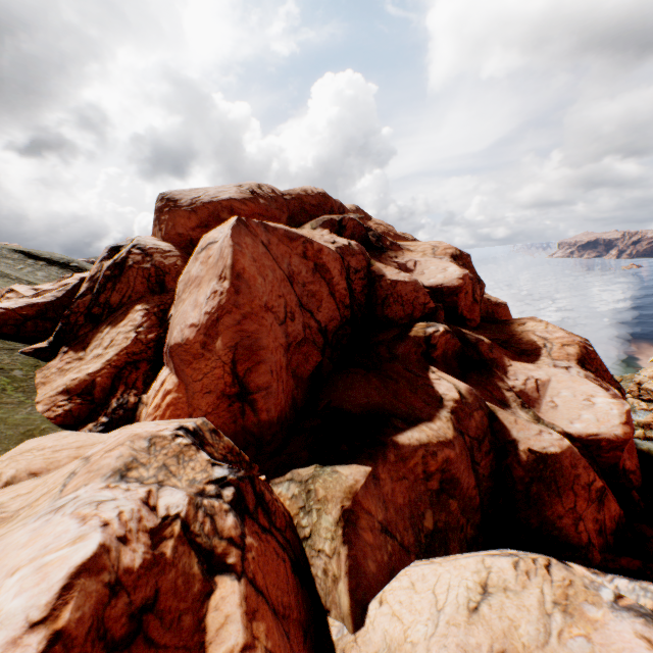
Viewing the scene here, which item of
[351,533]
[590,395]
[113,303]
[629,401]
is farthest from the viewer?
[629,401]

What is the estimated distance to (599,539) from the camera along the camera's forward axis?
18.8 meters

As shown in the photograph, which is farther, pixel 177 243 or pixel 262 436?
pixel 177 243

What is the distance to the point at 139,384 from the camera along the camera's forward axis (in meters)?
21.7

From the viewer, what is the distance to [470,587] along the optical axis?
7.62 metres

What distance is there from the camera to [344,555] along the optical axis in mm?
9180

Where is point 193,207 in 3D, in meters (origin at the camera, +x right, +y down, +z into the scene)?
(-12.00, -10.71, 29.42)

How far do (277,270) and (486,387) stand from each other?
1673 centimetres

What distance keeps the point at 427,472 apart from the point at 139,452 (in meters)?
11.6

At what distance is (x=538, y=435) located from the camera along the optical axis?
19.3 metres

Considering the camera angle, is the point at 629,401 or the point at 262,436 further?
the point at 629,401

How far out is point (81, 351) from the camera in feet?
81.3

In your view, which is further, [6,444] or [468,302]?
[468,302]

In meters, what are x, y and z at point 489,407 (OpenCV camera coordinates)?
(10.33, 5.15, 20.72)

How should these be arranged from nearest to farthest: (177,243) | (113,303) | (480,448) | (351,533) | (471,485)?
(351,533) < (471,485) < (480,448) < (113,303) < (177,243)

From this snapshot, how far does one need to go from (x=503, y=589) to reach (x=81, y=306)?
31.4 metres

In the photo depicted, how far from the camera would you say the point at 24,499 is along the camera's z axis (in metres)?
8.85

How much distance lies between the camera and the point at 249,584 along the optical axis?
6820mm

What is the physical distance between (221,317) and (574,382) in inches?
984

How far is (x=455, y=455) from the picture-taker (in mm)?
15203

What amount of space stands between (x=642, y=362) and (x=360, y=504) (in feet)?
231

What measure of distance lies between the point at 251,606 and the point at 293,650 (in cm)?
170

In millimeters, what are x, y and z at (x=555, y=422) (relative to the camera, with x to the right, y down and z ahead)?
(15226, 6409, 21703)
